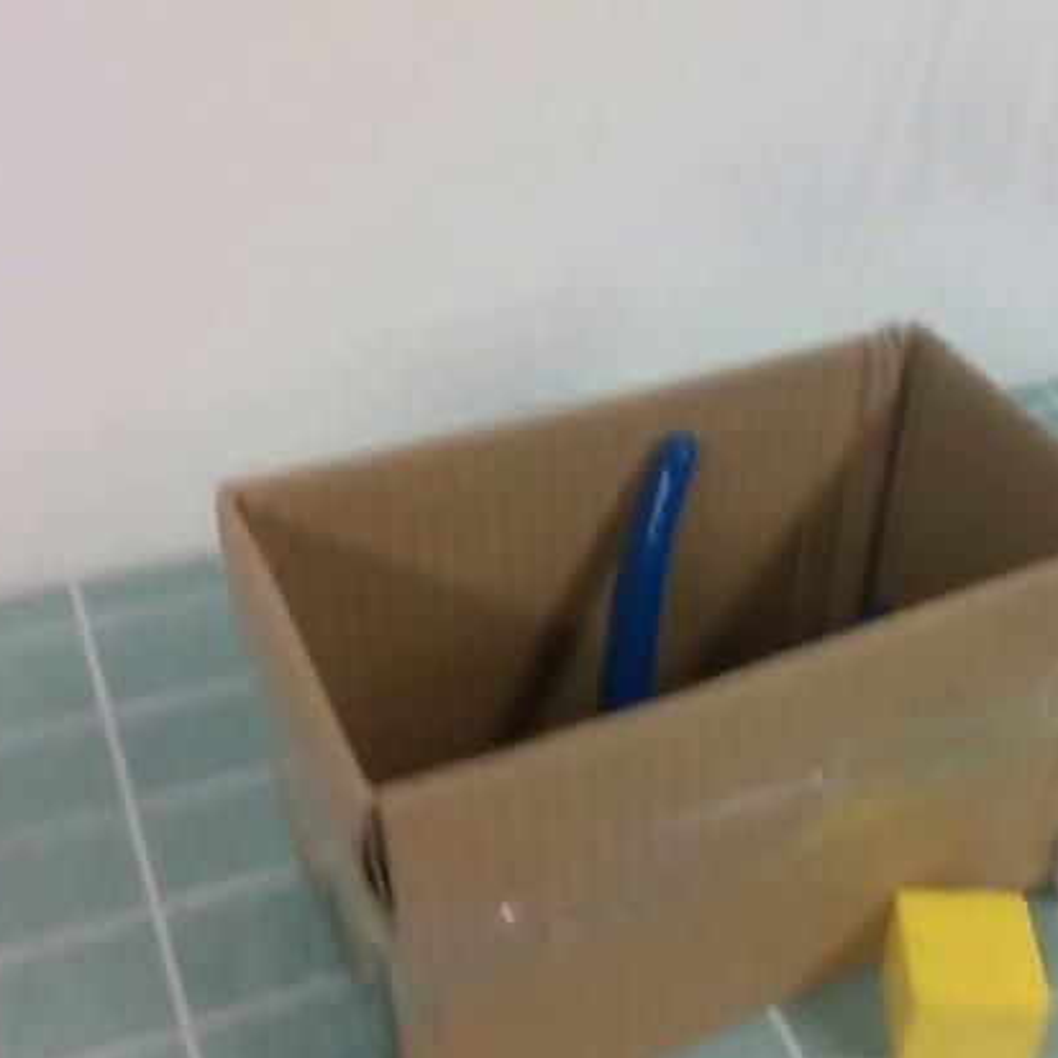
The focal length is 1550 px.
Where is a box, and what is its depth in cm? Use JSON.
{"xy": [567, 890], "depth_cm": 34.0}
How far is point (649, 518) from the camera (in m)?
0.407
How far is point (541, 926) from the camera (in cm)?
34.6
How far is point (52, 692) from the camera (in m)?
0.497
